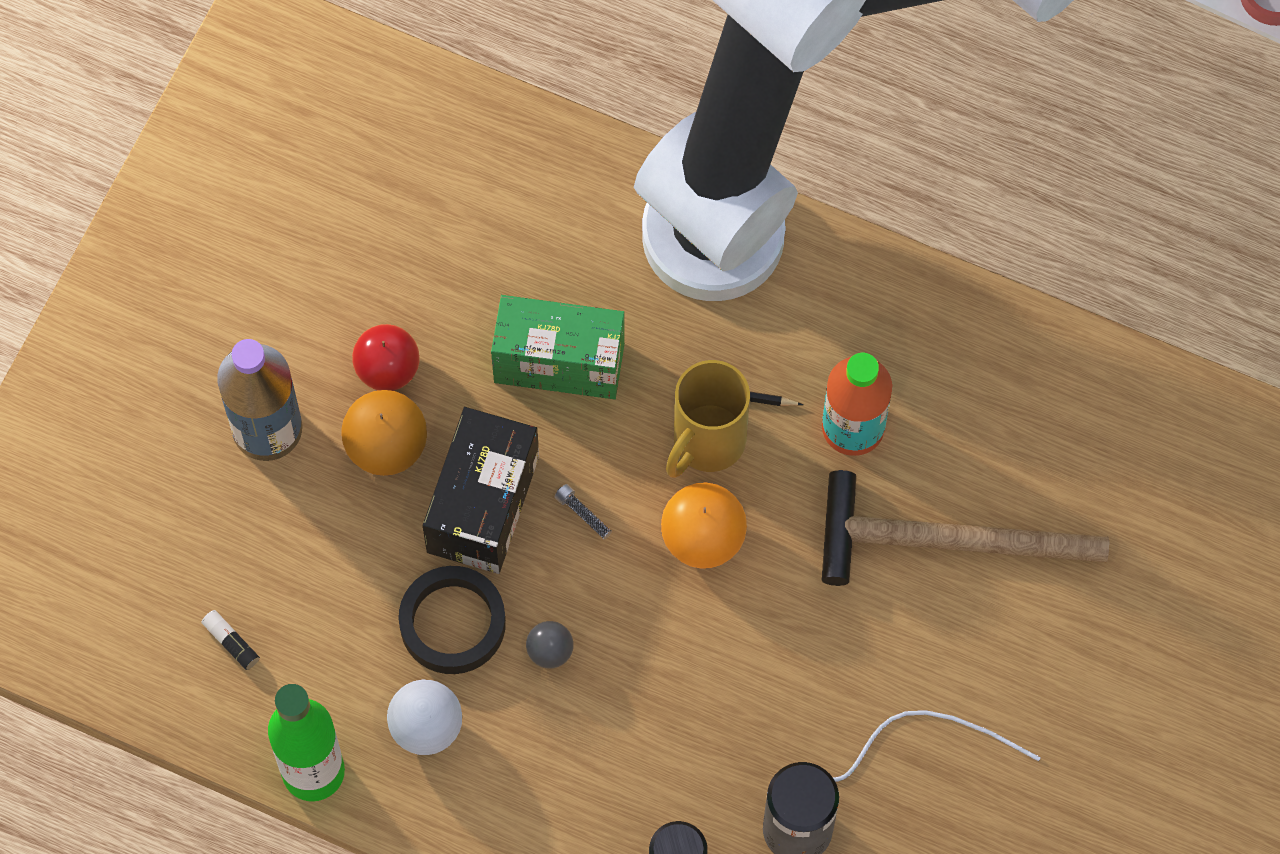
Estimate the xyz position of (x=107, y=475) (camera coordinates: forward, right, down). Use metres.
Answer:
(3.480, -0.522, 0.048)

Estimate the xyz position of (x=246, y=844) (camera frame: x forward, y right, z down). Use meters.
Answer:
(4.314, -0.478, 0.507)

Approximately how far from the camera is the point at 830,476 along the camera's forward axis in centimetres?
346.1

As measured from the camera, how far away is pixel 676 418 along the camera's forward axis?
3.417 metres

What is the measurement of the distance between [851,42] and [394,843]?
5.631ft

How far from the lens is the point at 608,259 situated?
140.38 inches

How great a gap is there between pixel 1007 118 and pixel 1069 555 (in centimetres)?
135.1

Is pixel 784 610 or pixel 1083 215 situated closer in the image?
pixel 784 610

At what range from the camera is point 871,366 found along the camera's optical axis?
11.017ft

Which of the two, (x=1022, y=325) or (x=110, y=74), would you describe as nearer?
(x=1022, y=325)

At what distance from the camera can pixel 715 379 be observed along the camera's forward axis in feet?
11.285

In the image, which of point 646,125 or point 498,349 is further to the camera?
point 646,125

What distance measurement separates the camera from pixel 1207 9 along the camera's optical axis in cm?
472.9

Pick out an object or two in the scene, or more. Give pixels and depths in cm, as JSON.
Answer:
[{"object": "can", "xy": [800, 809], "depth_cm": 323.3}]

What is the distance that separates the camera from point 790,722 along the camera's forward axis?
339.0 centimetres

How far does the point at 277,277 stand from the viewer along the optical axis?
11.672 feet

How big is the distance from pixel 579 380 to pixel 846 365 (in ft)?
0.893

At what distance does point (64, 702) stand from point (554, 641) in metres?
0.474
